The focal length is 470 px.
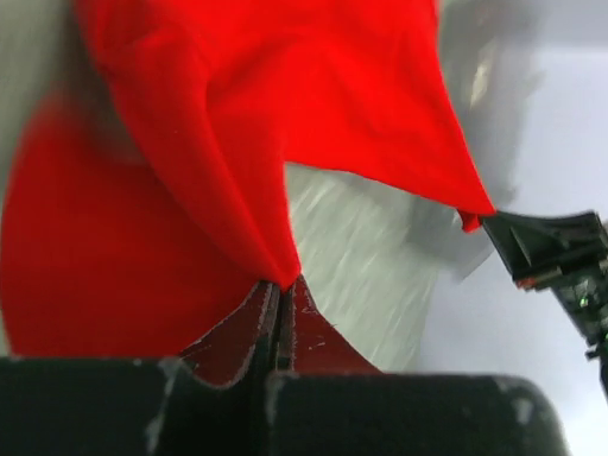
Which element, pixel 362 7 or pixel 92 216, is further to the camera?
pixel 362 7

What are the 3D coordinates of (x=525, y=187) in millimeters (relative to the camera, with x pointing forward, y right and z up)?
(889, 426, 79)

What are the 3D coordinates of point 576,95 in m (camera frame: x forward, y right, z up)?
(0.855, 0.507, 0.246)

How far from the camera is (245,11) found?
0.909ft

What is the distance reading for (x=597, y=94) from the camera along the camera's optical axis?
837mm

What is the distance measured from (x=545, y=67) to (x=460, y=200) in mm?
572

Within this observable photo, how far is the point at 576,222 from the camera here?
0.493 meters

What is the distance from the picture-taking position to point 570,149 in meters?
0.855

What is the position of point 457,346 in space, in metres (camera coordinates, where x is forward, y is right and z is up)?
(0.926, 0.307, -0.236)

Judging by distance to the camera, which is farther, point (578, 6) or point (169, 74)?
point (578, 6)

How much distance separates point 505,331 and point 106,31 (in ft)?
2.857

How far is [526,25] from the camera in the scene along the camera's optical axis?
813 millimetres

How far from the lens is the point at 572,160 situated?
0.851 metres

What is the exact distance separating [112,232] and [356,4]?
228mm

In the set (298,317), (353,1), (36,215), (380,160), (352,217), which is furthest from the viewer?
(352,217)

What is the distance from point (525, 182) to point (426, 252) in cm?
31.3

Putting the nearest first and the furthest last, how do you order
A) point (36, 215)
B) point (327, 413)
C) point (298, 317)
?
point (327, 413), point (298, 317), point (36, 215)

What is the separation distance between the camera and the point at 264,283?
0.130 m

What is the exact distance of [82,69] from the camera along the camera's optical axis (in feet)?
0.781

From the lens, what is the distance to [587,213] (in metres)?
0.499

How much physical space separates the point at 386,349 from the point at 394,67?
518mm

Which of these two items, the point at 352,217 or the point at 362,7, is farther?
the point at 352,217

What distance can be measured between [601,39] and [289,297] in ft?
3.108
